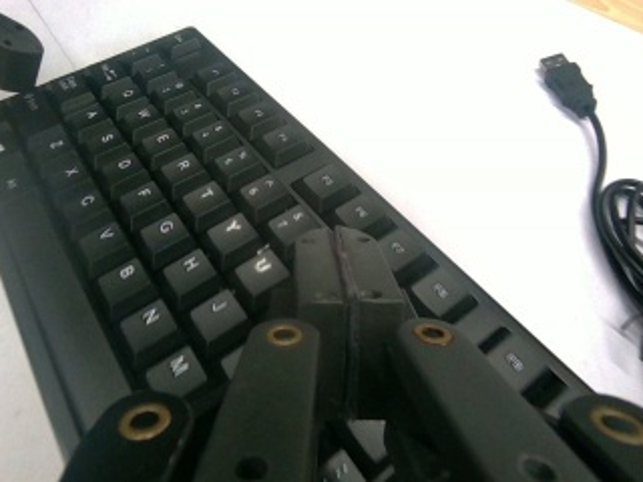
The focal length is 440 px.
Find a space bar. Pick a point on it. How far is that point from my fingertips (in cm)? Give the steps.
Where the fingertips would meet: pixel (327, 265), depth ~ 11.2 cm
Space bar: pixel (87, 368), depth ~ 12.6 cm
Forward = object depth - fingertip depth = 12.6 - 11.2 = 1.4 cm
Right of the fingertips ~ -6.8 cm
Down from the fingertips ~ 3.1 cm
Distance = sqrt(forward**2 + right**2 + down**2) = sqrt(1.4**2 + (-6.8)**2 + 3.1**2) = 7.6 cm
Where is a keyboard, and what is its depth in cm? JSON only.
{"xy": [153, 179], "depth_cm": 17.3}
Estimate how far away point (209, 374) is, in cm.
12.6
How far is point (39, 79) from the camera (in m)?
0.240
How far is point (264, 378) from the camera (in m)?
0.062
